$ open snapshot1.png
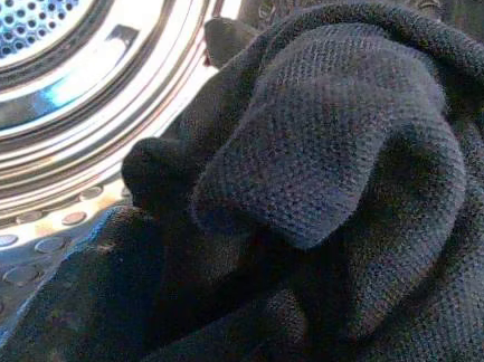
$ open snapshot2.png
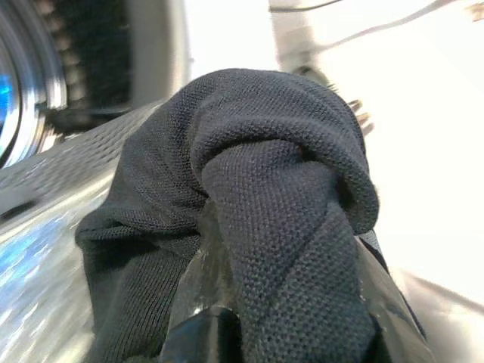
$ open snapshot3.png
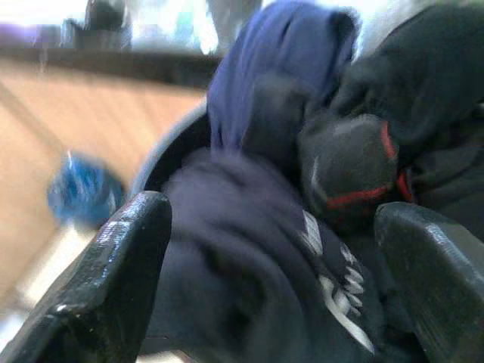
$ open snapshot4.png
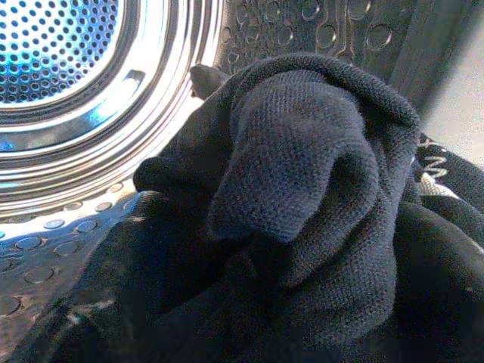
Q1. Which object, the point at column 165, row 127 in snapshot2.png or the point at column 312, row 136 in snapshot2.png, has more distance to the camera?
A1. The point at column 165, row 127 in snapshot2.png is the more distant one.

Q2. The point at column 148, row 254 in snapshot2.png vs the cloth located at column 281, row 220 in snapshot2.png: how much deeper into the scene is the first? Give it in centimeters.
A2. 4.8 cm behind.

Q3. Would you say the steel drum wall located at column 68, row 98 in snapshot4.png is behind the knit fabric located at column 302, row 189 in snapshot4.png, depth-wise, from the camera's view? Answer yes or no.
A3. yes

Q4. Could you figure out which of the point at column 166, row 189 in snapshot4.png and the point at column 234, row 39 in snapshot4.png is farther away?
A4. It would be the point at column 234, row 39 in snapshot4.png.

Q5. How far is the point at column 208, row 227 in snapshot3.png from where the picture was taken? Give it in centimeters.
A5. Looks like 11.9 cm.

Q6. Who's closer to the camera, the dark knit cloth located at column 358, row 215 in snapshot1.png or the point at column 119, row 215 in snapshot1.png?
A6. The nearer one is the dark knit cloth located at column 358, row 215 in snapshot1.png.

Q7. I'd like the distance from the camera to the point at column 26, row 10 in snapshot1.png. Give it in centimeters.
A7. Approximately 47.5 cm.

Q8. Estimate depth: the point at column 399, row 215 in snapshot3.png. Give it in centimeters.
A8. Approximately 8.9 cm.

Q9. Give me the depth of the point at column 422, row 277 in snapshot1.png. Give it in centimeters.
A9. 6.0 cm.

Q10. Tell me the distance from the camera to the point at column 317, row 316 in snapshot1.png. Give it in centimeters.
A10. Its depth is about 7.0 cm.

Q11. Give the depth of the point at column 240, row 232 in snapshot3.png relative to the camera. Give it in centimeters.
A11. 11.6 cm from the camera.

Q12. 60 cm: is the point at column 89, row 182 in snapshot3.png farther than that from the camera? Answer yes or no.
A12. yes

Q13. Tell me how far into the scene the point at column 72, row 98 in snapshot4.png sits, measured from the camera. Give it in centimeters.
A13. The depth is 45.2 cm.

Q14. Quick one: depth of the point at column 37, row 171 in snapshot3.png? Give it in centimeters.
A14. Around 93.7 cm.

